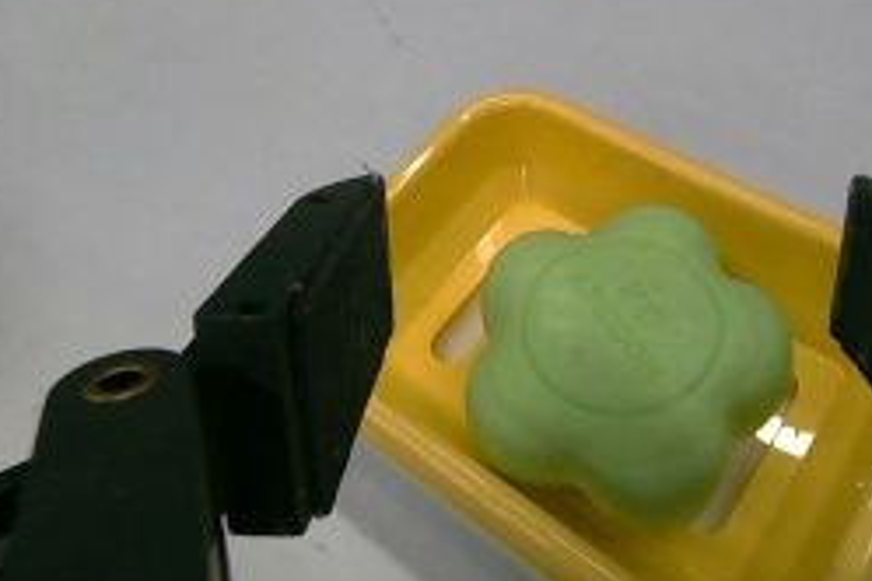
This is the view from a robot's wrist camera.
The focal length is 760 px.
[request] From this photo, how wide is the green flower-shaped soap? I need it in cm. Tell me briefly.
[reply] Roughly 6.0 centimetres.
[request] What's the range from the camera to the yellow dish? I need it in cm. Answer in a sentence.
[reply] It's about 20.8 centimetres away.
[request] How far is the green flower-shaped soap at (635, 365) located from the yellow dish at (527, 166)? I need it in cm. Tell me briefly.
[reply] Approximately 8.2 centimetres.
